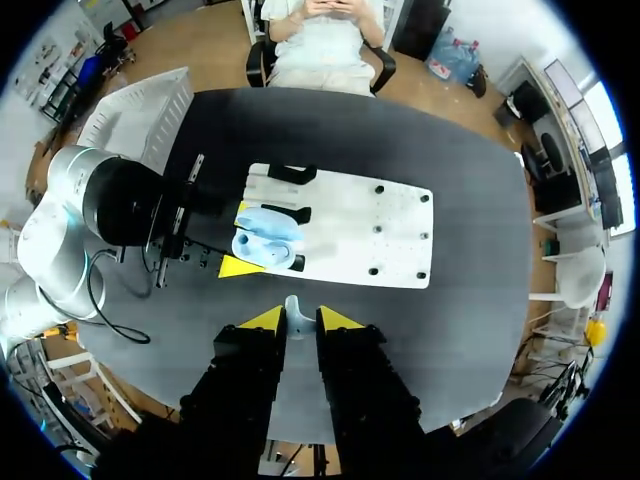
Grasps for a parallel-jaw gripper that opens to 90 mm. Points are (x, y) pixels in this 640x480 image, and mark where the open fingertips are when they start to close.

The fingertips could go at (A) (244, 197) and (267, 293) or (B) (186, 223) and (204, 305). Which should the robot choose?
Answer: A

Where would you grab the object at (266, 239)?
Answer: [[235, 214], [244, 286]]

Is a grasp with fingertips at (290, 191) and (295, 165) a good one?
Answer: Yes

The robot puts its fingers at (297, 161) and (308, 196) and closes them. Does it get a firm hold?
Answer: Yes

